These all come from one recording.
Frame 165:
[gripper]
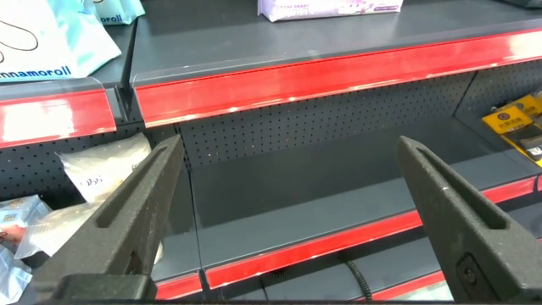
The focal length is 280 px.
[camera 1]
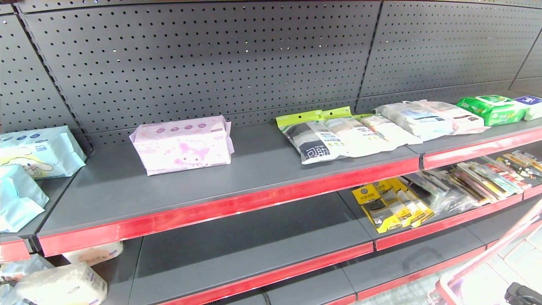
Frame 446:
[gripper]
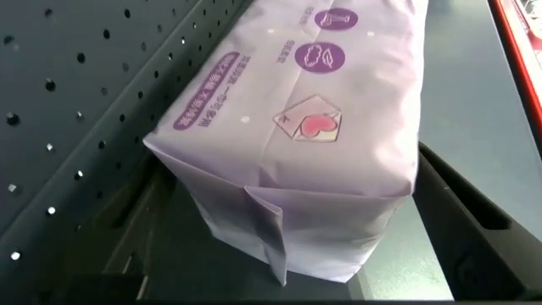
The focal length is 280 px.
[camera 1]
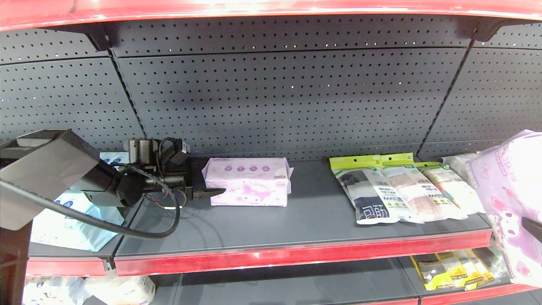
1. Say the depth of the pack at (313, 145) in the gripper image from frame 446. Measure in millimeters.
About 84 mm
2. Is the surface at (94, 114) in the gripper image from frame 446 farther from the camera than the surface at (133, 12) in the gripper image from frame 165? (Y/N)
N
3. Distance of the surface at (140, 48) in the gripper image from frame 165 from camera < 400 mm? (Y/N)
Y
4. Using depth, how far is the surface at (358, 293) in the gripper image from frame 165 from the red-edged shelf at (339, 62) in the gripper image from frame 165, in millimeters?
About 785 mm
